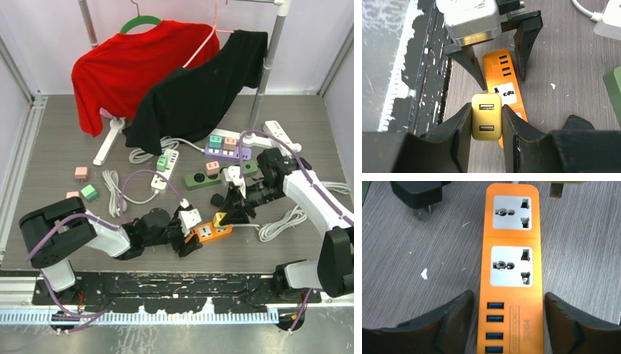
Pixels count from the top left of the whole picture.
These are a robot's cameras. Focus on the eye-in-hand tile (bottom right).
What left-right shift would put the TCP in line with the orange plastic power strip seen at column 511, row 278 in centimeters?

Right 0.2 centimetres

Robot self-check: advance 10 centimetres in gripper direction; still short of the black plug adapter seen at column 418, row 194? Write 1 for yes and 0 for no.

0

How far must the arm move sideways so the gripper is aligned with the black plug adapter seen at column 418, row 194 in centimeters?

Left 7.5 centimetres

